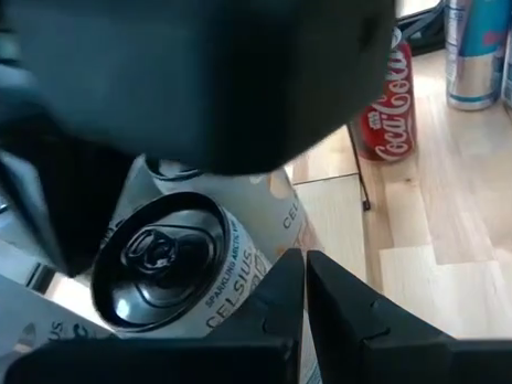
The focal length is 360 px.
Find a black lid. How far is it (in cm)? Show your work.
Position in the image: (161, 255)
Opposite edges: (103, 318), (217, 204)
Span in the image = √((217 - 103)² + (318 - 204)²) = 161 px
True span ≈ 5.2 cm
Depth = focal length · true span / span in the image = 360 · 5.2 / 161 = 11.6 cm
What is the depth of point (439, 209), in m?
0.32
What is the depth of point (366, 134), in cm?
34.2
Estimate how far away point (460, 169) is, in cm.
33.5
